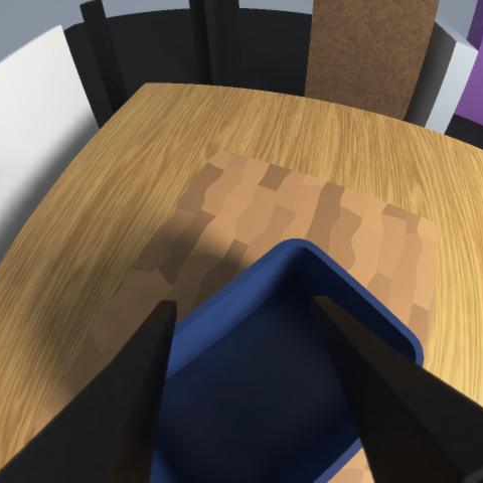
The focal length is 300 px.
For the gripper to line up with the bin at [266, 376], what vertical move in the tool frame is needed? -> down: 9.9 cm
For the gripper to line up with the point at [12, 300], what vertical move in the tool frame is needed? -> down: 7.3 cm
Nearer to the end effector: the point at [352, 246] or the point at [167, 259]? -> the point at [167, 259]
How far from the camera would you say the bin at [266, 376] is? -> approx. 21.7 cm
